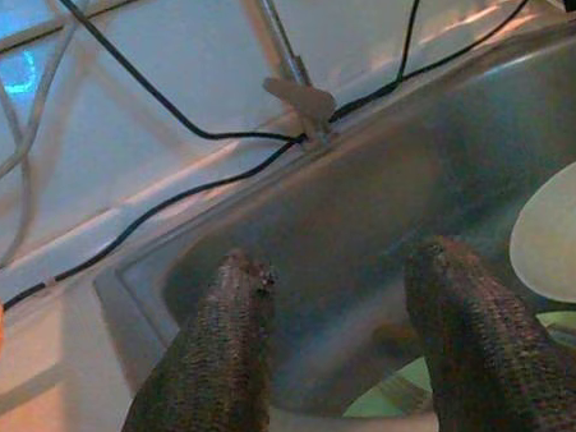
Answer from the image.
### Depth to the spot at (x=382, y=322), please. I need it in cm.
51.1 centimeters

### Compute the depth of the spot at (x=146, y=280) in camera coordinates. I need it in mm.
398 millimeters

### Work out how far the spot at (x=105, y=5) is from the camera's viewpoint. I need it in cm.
48.9 centimeters

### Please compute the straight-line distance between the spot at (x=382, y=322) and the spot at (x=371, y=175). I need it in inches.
5.8 inches

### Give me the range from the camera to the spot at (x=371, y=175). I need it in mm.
527 millimeters

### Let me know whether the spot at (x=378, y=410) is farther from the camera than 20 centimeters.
Yes

